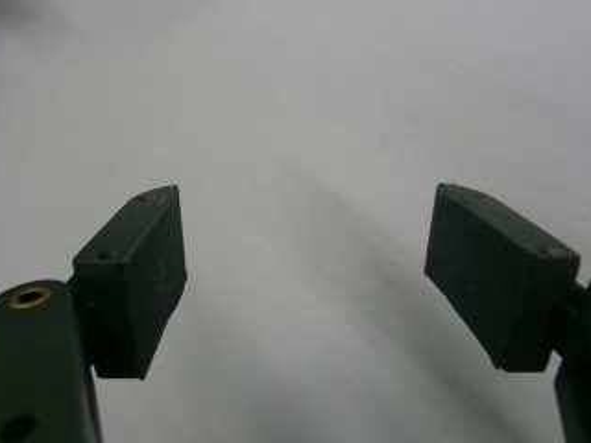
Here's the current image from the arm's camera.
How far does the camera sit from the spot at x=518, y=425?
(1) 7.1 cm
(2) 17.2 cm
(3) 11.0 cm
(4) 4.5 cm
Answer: 3
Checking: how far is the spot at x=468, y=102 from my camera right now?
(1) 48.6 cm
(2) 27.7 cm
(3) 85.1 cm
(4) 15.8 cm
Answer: 4
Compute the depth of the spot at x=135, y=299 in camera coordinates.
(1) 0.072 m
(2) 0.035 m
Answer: 1
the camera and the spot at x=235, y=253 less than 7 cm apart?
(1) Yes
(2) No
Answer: 2
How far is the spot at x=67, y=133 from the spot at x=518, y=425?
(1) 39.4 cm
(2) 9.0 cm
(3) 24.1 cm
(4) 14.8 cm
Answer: 3
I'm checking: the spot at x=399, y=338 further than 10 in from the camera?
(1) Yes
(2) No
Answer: 2
